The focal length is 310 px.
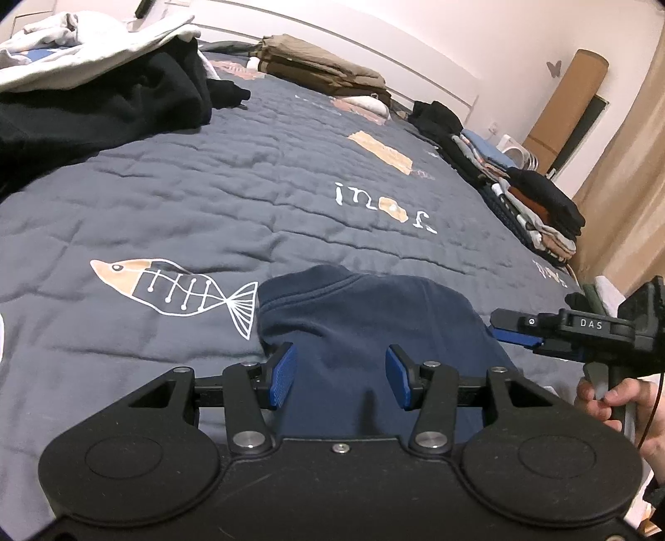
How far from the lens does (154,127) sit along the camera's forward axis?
0.339 metres

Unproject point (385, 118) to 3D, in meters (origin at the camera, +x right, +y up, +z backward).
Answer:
(0.208, 0.725, -1.319)

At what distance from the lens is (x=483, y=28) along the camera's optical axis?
1.270 metres

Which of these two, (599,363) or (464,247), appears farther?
(464,247)

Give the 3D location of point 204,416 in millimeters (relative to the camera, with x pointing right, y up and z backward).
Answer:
(-74, -78, -146)

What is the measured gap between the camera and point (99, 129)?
0.263 m

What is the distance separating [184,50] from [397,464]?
0.523 metres

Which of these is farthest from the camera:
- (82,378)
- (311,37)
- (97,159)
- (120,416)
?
(311,37)

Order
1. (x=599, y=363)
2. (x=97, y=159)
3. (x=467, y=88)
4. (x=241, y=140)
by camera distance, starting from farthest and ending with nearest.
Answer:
(x=467, y=88)
(x=241, y=140)
(x=97, y=159)
(x=599, y=363)

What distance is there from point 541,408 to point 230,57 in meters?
1.542

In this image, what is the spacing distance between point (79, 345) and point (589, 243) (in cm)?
190.9

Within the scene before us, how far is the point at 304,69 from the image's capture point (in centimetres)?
109.9

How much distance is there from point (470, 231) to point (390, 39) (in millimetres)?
1335

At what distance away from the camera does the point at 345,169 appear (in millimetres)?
538

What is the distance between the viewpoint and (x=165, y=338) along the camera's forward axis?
0.173 meters

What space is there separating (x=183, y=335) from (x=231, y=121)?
0.463 m

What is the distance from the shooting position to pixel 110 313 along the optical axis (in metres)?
0.162

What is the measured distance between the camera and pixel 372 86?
1282 mm

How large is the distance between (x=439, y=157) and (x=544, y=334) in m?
1.105

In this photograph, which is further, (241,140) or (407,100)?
(407,100)

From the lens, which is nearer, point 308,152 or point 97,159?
point 97,159

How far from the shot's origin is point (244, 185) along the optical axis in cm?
34.9

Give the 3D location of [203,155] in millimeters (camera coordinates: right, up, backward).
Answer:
(-181, 155, -360)
